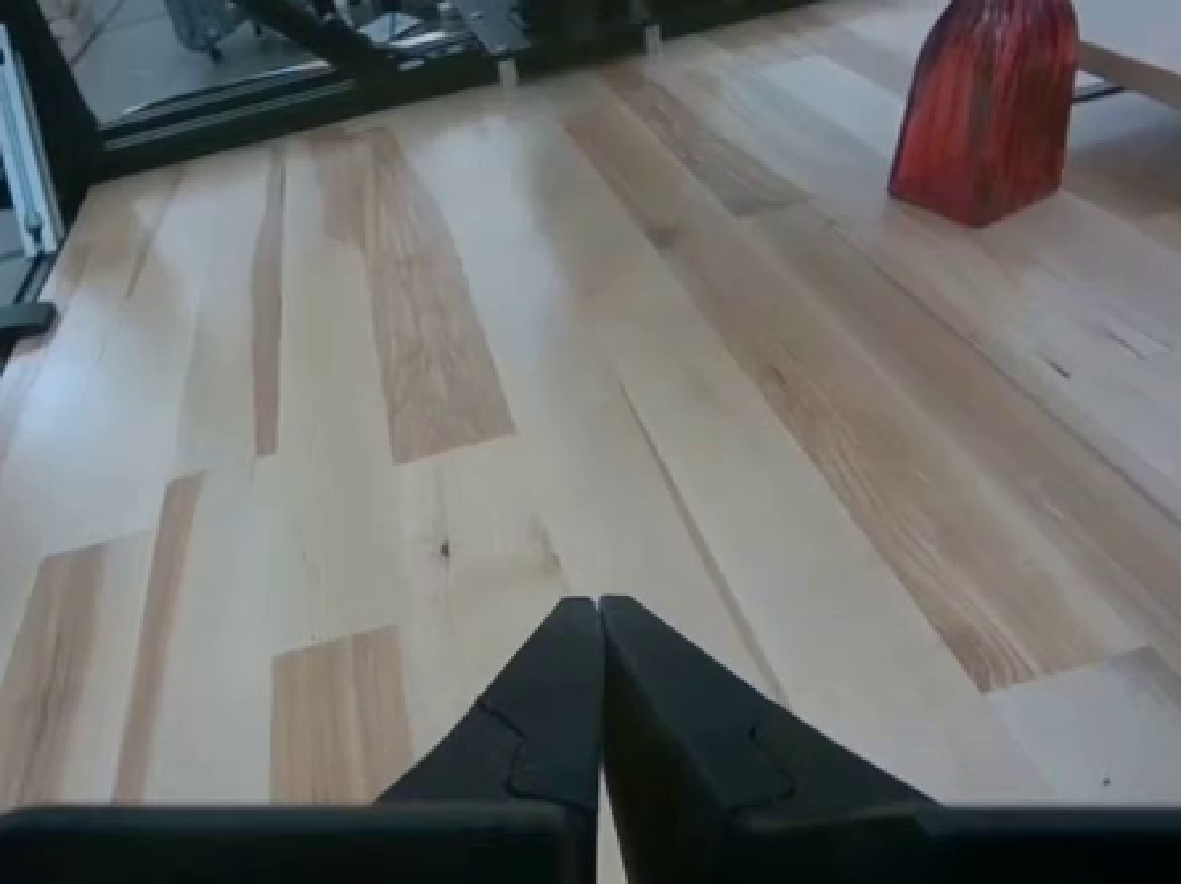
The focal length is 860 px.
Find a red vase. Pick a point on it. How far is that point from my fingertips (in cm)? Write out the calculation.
Where the fingertips would meet: pixel (597, 627), depth ≈ 10.9 cm
Red vase: pixel (983, 133), depth ≈ 35.0 cm
Forward = object depth - fingertip depth = 35.0 - 10.9 = 24.1 cm
Right of the fingertips ≈ 18.2 cm
Down from the fingertips ≈ -16.1 cm
Distance = √(forward² + right² + down²) = √(24.1² + 18.2² + (-16.1)²) = 34.2 cm
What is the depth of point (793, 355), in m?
0.319
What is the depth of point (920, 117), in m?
0.373
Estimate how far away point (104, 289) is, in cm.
47.2
